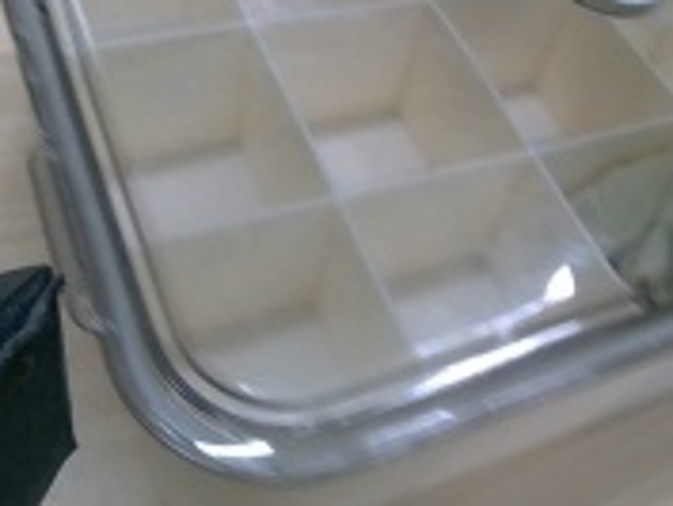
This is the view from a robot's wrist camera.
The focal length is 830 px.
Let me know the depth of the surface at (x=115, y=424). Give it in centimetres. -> Around 20.9 cm
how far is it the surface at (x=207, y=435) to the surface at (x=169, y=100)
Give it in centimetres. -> Around 13.4 cm
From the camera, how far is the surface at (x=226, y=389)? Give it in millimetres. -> Around 137 mm
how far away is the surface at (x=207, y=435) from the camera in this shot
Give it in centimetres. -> Around 13.2 cm
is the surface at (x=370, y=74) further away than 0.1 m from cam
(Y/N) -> Y
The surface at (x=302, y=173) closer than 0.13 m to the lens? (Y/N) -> N
